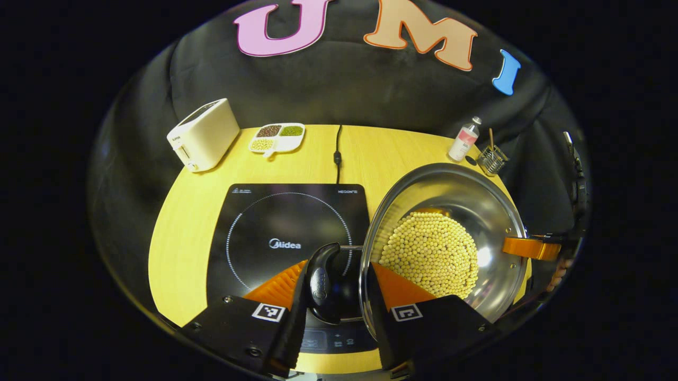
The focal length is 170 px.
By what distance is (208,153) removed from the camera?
0.272m

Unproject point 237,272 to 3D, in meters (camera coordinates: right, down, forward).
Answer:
(-0.131, 0.115, 0.166)

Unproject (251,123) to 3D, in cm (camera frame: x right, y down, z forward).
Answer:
(-24.8, -22.8, 39.7)

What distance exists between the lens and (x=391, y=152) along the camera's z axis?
1.195ft

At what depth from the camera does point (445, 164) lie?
160 millimetres

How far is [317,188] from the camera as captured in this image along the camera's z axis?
25.7 cm

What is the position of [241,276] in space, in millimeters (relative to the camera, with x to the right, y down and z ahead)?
(-123, 119, 164)

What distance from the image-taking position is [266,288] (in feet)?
0.281

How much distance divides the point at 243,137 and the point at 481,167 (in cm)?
67.6

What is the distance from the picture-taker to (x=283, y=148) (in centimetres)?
33.4

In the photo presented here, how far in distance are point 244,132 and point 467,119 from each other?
0.695 m

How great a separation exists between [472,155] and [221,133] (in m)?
0.697

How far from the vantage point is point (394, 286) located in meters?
0.093

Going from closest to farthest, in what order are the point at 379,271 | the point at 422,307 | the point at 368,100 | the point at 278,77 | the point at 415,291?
the point at 422,307 → the point at 415,291 → the point at 379,271 → the point at 278,77 → the point at 368,100

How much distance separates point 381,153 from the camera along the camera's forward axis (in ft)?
1.180

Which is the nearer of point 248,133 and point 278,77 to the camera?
point 278,77

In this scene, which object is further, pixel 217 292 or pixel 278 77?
pixel 278 77

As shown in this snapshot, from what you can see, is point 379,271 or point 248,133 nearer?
point 379,271

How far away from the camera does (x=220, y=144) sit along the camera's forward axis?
308 mm

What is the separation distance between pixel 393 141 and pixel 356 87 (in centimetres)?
18.3

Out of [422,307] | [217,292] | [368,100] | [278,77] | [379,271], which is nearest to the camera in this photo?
[422,307]

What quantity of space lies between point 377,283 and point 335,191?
0.582 feet

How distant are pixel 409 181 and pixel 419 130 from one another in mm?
414
